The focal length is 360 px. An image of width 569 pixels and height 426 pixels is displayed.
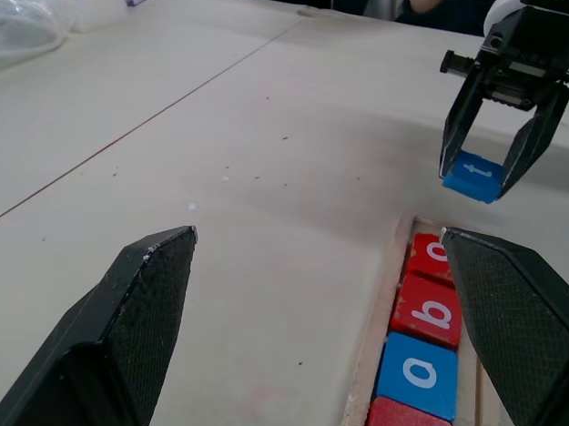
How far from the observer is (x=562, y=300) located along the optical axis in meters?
0.06

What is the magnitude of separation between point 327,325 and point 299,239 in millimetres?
58

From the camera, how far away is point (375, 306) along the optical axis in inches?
7.20

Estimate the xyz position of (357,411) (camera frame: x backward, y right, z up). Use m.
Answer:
(-0.144, 0.029, -0.081)

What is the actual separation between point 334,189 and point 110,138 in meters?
0.18

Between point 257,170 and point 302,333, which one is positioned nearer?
point 302,333

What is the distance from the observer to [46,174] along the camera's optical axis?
248mm

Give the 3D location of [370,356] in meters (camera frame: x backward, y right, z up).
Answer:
(-0.162, 0.039, -0.065)

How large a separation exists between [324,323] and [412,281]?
0.05 m

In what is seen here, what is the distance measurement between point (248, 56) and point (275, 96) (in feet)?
0.35

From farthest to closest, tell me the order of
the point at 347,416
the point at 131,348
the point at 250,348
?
1. the point at 250,348
2. the point at 347,416
3. the point at 131,348

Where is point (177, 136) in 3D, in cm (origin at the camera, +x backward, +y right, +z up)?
(-29.3, -8.7, 6.2)

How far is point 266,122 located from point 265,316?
0.19 metres

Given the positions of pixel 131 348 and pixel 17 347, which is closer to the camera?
pixel 131 348

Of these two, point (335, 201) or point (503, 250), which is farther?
point (335, 201)

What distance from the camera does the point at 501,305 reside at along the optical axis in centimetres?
7.5

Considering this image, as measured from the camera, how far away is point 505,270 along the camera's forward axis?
0.245ft

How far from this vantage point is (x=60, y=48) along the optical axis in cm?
42.0

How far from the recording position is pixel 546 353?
0.06 m

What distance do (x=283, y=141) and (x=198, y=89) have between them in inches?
4.83

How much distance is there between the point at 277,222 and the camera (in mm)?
228

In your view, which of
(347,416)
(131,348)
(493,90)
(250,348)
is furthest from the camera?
(493,90)

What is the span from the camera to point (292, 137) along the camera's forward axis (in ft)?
0.99
